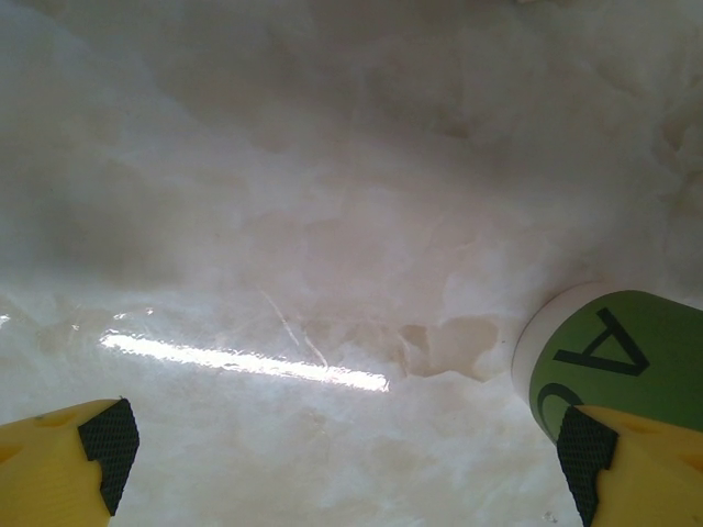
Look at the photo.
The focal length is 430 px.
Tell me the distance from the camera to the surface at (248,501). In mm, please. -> 161mm
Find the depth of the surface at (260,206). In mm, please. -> 123mm
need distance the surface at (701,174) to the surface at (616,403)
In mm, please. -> 100mm
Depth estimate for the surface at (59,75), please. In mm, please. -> 100mm
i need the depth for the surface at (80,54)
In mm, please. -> 100mm
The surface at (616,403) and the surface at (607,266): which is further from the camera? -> the surface at (607,266)
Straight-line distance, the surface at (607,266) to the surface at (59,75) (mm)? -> 187mm
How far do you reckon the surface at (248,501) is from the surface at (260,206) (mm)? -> 112mm
